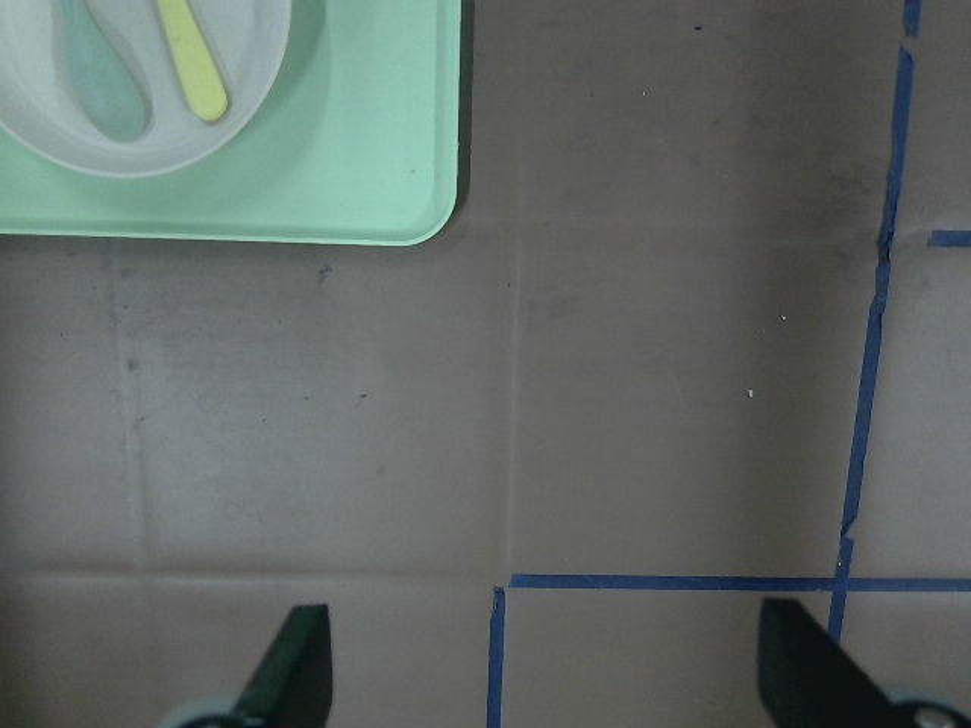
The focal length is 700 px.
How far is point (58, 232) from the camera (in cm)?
42.5
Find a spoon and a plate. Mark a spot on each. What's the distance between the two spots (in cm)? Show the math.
Spoon: at (106, 87), depth ~ 41.4 cm
Plate: at (248, 31), depth ~ 41.0 cm
Offset across the image ~ 9.0 cm
Depth offset = 41.4 - 41.0 = 0.4 cm
Distance = sqrt(offset across the image**2 + depth offset**2) = sqrt(9.0**2 + 0.4**2) = 9.0 cm
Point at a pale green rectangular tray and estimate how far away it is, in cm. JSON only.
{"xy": [345, 158], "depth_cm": 42.5}
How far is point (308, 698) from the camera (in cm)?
12.9
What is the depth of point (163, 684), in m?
0.489
